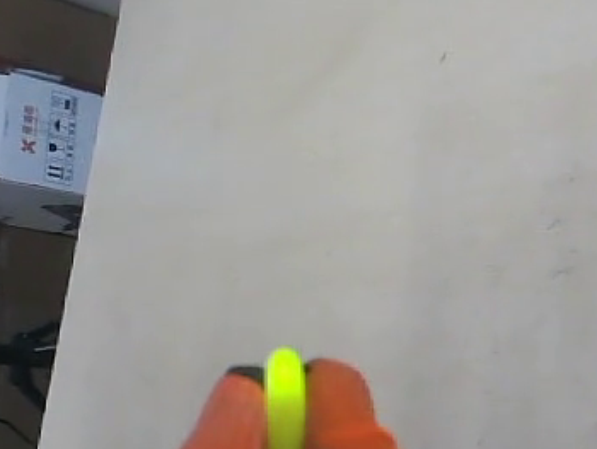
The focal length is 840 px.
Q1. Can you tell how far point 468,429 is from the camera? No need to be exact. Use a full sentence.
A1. In this image, the depth of point 468,429 is roughly 401 mm.

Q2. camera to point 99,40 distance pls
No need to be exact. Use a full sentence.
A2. The estimated depth of point 99,40 from the camera is 1847 mm.

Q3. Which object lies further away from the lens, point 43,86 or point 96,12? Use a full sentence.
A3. Checking point 43,86 against point 96,12, the farther from the camera turns out to be point 96,12.

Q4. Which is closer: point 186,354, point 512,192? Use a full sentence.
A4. For point 186,354 versus point 512,192, closer to the camera is point 512,192.

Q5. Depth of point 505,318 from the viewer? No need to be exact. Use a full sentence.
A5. The camera sees point 505,318 at a depth of 399 mm.

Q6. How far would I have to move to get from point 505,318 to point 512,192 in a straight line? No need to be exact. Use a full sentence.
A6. The distance separating point 505,318 and point 512,192 is roughly 62 mm.

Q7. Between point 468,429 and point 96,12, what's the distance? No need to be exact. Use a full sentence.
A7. The distance from point 468,429 to point 96,12 is 1639 mm.

